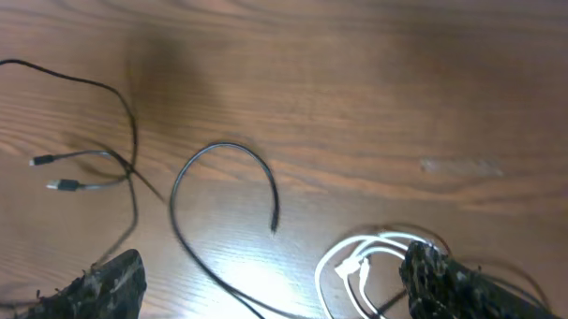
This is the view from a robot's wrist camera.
(1) Question for the scene: gripper goes 40 cm ahead in its facing direction — is the small plug located at (67, 185) still beyond it? Reply YES or NO.
Solution: NO.
(2) Quick one: is the small plug located at (67, 185) leftward of the tool tip? Reply YES or NO.
Solution: YES.
